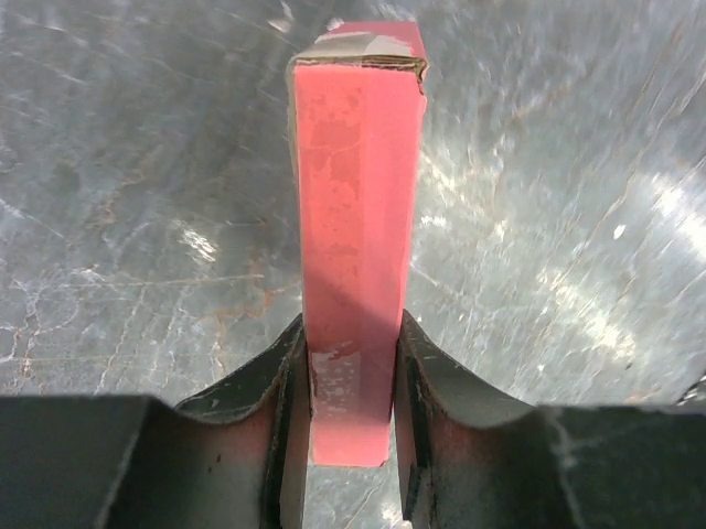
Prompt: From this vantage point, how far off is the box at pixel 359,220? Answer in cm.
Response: 9.3 centimeters

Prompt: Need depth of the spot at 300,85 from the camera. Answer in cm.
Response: 7.9 centimeters

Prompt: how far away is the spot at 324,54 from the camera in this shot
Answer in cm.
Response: 7.9 centimeters

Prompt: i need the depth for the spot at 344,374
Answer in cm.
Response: 11.9 centimeters

